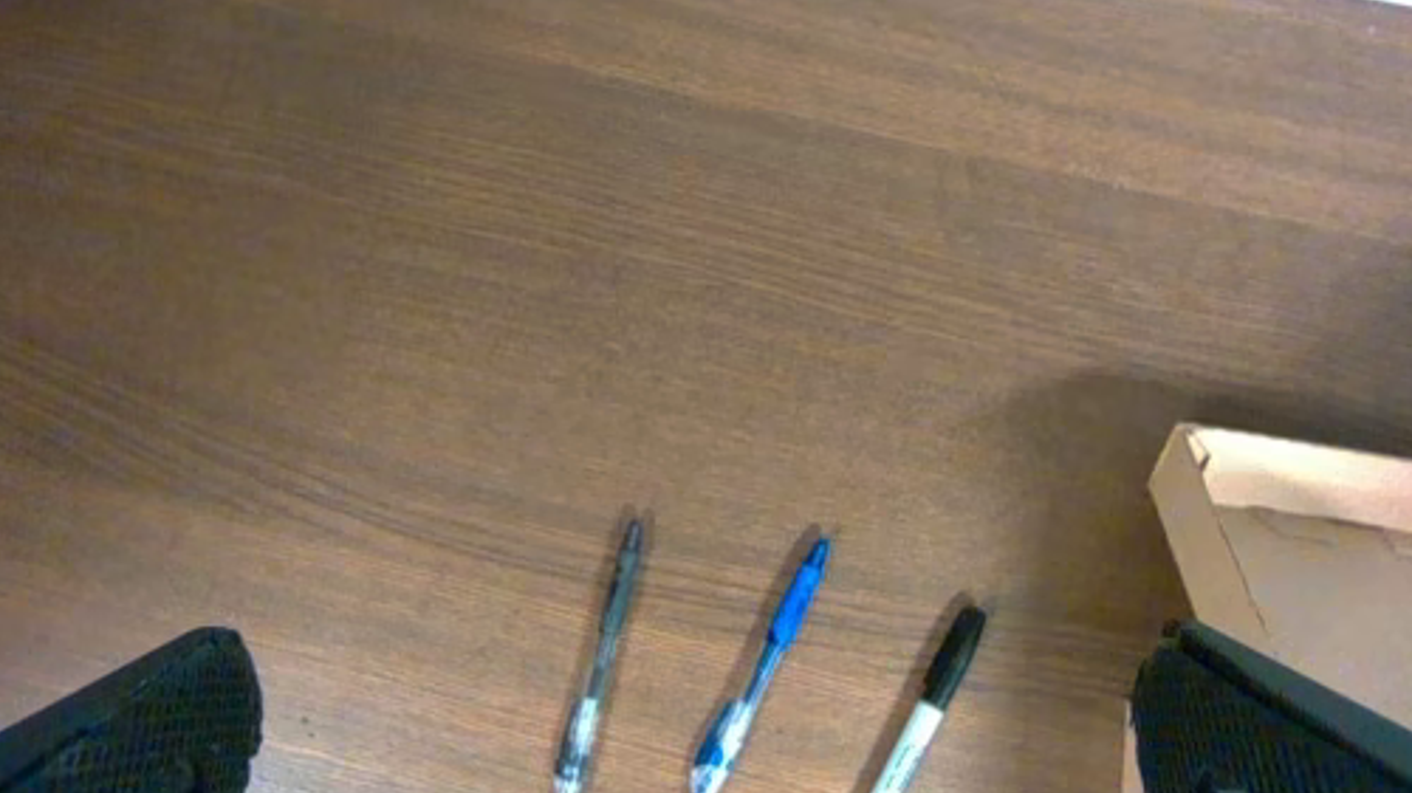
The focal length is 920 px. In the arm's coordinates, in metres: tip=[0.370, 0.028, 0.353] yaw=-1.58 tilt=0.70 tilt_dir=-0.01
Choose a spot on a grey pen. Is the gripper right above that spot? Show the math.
Grey pen: pixel (583, 718)
Where the gripper would land: (706, 595)
Error right in the image ≈ -0.057 m
Error up in the image ≈ -0.058 m
Image right, in the arm's axes = (cos(yaw), sin(yaw)) = (cos(-1.58), sin(-1.58)) = (-0.009, -1.000)
Image up, in the arm's axes = (-sin(yaw), cos(yaw)) = (1.000, -0.009)
Move = error right × image right + error up × image up = -0.057 × (-0.009, -1.000) + (-0.058) × (1.000, -0.009) = (-0.057, 0.058) m
Goal = tip + move = (0.370, 0.028) + (-0.057, 0.058) = (0.313, 0.086) m
Distance to move = √((-0.057)² + 0.058²) = 0.081 m
Lined up (within 0.02 m)? 0.081 ≥ 0.02, so no
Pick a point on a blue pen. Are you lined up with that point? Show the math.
Blue pen: pixel (721, 746)
Where the gripper would land: (706, 595)
Error right in the image ≈ 0.009 m
Error up in the image ≈ -0.069 m
Image right, in the arm's axes = (cos(yaw), sin(yaw)) = (cos(-1.58), sin(-1.58)) = (-0.009, -1.000)
Image up, in the arm's axes = (-sin(yaw), cos(yaw)) = (1.000, -0.009)
Move = error right × image right + error up × image up = 0.009 × (-0.009, -1.000) + (-0.069) × (1.000, -0.009) = (-0.069, -0.008) m
Goal = tip + move = (0.370, 0.028) + (-0.069, -0.008) = (0.301, 0.020) m
Distance to move = √((-0.069)² + (-0.008)²) = 0.069 m
Lined up (within 0.02 m)? 0.069 ≥ 0.02, so no
